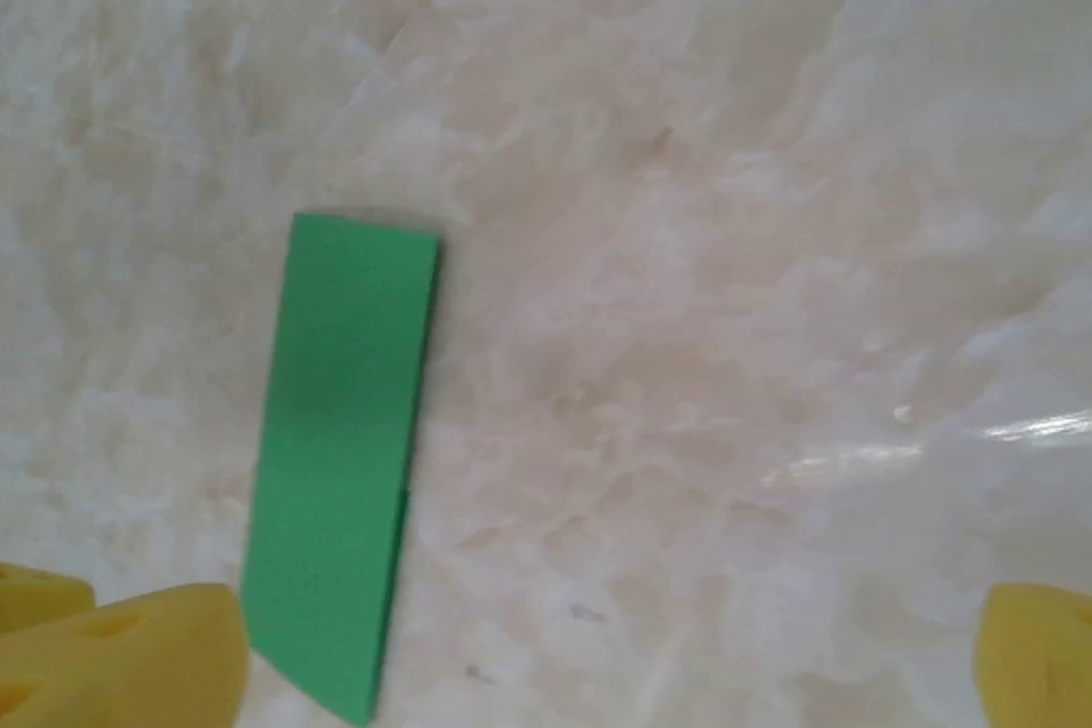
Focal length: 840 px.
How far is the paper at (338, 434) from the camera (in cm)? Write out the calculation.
Actual size ≈ 18.9 cm
Edge pixels: (303, 691), (368, 225)
Size in pixels = √((368 - 303)² + (691 - 225)²) = 471 px
Distance from the camera = focal length · actual size / size in pixels = 840 · 18.9 / 471 = 33.7 cm
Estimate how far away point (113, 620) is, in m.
0.08
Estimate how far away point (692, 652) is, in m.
0.25
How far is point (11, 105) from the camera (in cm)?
51.4
